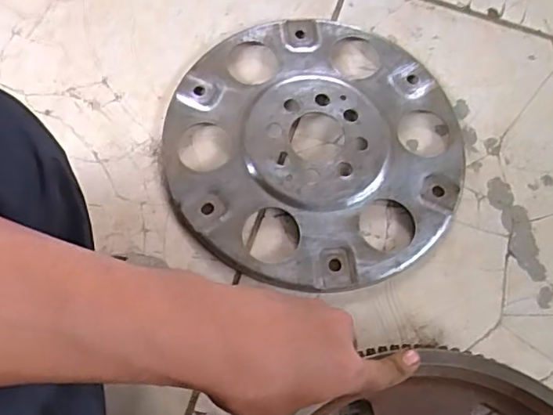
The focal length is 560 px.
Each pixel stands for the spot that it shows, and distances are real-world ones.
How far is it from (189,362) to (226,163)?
9.53 inches

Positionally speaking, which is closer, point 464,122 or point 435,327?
point 435,327

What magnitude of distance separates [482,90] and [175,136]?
29.2 cm

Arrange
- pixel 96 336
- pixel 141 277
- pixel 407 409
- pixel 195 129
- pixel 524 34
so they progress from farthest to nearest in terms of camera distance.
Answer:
pixel 524 34, pixel 195 129, pixel 407 409, pixel 141 277, pixel 96 336

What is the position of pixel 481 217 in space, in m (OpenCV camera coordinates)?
(0.178, 0.008, 0.486)

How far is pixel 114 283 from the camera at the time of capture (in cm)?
25.9

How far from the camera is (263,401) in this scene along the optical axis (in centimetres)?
29.9

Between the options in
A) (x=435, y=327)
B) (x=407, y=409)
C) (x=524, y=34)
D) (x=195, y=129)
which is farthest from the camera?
(x=524, y=34)

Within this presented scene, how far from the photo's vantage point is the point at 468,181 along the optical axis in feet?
1.63

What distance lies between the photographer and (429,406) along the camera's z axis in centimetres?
40.7

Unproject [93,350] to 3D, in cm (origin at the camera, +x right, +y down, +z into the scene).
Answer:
(-7.9, 6.2, 24.3)

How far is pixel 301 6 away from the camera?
56.2 centimetres

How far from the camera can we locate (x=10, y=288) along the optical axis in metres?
0.23

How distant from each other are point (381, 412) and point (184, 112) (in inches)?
11.87

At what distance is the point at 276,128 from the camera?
497 millimetres

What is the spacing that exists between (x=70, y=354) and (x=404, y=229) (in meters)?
0.32

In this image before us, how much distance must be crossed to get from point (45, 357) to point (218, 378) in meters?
0.09

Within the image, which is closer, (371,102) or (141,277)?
(141,277)

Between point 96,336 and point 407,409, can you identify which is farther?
point 407,409

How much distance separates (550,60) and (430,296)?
27.2cm

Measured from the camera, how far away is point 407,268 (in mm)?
466

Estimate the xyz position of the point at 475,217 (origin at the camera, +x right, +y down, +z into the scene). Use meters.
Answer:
(0.172, 0.008, 0.486)

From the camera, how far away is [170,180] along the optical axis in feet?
1.59
